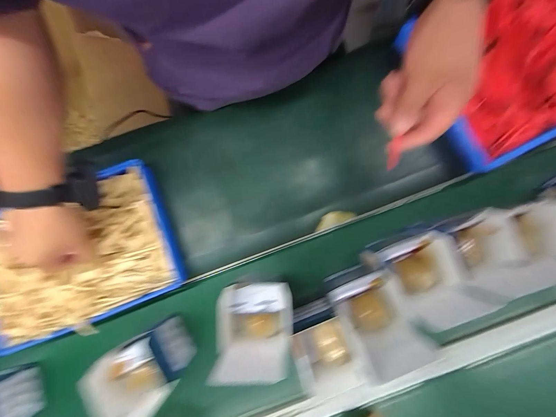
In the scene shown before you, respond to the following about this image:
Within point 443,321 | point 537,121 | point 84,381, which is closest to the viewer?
point 443,321

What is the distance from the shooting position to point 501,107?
0.45 m

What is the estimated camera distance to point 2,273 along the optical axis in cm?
43.9

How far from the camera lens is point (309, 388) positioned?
34.5 cm

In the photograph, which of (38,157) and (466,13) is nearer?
(466,13)

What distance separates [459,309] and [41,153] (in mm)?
534

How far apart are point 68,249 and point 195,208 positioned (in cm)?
19.3

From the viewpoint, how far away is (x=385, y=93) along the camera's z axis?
0.956 ft

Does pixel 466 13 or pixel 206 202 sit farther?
pixel 206 202

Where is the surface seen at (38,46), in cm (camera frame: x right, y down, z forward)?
(-28.0, -19.0, 30.0)

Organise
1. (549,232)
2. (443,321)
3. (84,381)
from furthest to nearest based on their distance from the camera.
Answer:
(549,232) > (84,381) > (443,321)

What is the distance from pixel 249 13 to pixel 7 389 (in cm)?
64.2

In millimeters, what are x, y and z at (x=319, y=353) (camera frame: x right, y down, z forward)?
(59, 203, 360)

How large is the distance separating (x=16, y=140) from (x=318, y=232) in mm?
434

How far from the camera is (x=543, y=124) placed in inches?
16.65

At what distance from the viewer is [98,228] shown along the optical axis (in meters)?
0.42

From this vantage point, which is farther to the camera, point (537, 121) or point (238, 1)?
point (537, 121)

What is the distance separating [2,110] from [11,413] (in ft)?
1.52

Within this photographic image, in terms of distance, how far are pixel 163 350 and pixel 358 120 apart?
50.6cm

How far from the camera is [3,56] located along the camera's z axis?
0.28 meters

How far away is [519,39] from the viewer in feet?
1.39

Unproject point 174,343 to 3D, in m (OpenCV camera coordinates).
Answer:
(-0.166, 0.216, 0.409)

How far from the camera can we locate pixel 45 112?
1.030 feet
